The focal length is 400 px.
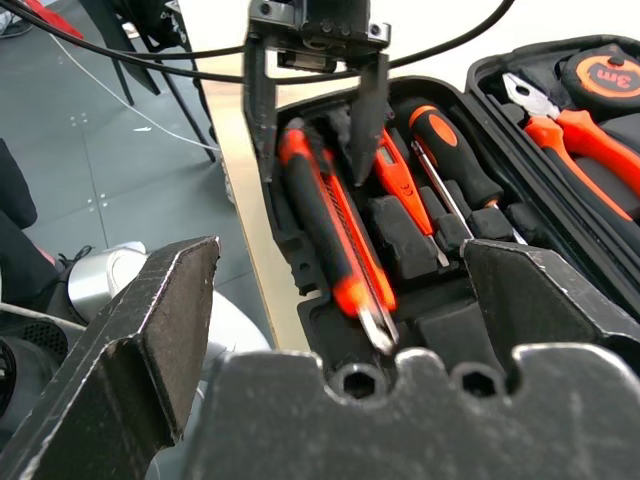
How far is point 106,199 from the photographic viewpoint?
4.206 feet

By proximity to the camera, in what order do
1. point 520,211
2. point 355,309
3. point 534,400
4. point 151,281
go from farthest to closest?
point 520,211 > point 355,309 > point 151,281 > point 534,400

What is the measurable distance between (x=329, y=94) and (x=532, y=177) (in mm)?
132

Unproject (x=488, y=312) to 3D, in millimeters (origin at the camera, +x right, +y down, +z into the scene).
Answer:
(40, 18, 93)

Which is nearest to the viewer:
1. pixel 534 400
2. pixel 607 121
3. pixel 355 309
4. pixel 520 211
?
pixel 534 400

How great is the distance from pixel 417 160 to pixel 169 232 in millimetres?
1066

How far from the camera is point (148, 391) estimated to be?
6.3cm

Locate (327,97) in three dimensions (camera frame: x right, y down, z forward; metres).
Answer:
(0.006, -0.090, 0.259)

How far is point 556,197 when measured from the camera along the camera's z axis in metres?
0.211

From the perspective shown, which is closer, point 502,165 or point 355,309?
point 355,309

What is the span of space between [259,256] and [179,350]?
160 mm

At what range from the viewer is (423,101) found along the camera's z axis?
27.2 cm

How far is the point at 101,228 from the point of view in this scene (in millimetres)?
1214

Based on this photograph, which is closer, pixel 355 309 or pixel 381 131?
pixel 355 309

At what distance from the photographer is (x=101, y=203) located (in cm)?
127.5

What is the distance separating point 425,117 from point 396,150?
0.111 ft

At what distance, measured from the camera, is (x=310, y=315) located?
180 mm

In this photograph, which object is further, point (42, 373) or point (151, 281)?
point (42, 373)

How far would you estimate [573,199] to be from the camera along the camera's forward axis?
0.207m

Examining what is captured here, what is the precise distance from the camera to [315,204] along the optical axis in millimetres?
207

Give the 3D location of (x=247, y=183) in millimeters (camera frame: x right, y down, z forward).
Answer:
(-46, -35, 263)

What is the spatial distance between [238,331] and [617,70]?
0.432 meters

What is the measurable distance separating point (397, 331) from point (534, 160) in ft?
0.416
